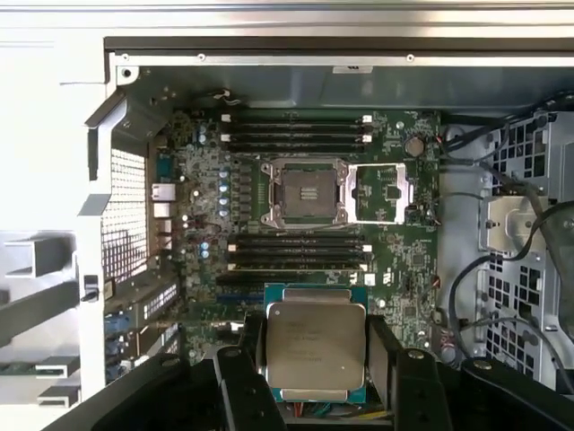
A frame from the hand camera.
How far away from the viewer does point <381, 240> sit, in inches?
~15.4 in
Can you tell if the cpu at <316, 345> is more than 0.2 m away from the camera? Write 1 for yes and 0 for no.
0
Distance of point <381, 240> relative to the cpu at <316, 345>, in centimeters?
~25.5 cm
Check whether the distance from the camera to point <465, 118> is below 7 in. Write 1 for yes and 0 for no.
0
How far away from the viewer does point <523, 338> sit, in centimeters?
~34.1 cm
